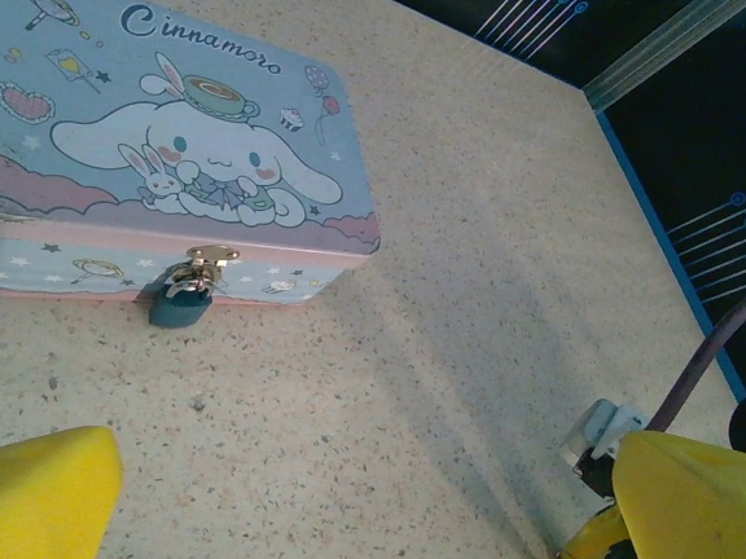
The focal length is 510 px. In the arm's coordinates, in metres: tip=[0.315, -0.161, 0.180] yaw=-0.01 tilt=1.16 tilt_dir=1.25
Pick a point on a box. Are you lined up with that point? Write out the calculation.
Box: pixel (165, 115)
Where the gripper would land if lowered vertically: (138, 531)
Gap right in the picture: about -0.046 m, after correcting for the viewing angle (in raw pixels, the point is right of the landing spot)
Gap up in the picture: about 0.153 m
Picture right, in the arm's axes = (cos(yaw), sin(yaw)) = (cos(-0.01), sin(-0.01)) = (1.000, -0.010)
Picture up, in the arm's axes = (-sin(yaw), cos(yaw)) = (0.010, 1.000)
Move = gap right * picture right + gap up * picture up = -0.046 * (1.000, -0.010) + 0.153 * (0.010, 1.000) = (-0.044, 0.153) m
New position = tip + move = (0.315, -0.161) + (-0.044, 0.153) = (0.271, -0.008) m
Length of the move = sqrt((-0.044)^2 + 0.153^2) = 0.159 m
Lined up (within 0.02 m)? 0.159 >= 0.02, so no
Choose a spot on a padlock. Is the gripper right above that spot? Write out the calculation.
Padlock: pixel (183, 303)
Where the gripper would land if lowered vertically: (138, 531)
Gap right in the picture: about -0.009 m, after correcting for the viewing angle (in raw pixels, the point is right of the landing spot)
Gap up in the picture: about 0.094 m
Picture right, in the arm's axes = (cos(yaw), sin(yaw)) = (cos(-0.01), sin(-0.01)) = (1.000, -0.010)
Picture up, in the arm's axes = (-sin(yaw), cos(yaw)) = (0.010, 1.000)
Move = gap right * picture right + gap up * picture up = -0.009 * (1.000, -0.010) + 0.094 * (0.010, 1.000) = (-0.008, 0.094) m
New position = tip + move = (0.315, -0.161) + (-0.008, 0.094) = (0.307, -0.067) m
Length of the move = sqrt((-0.008)^2 + 0.094^2) = 0.094 m
Lined up (within 0.02 m)? 0.094 >= 0.02, so no
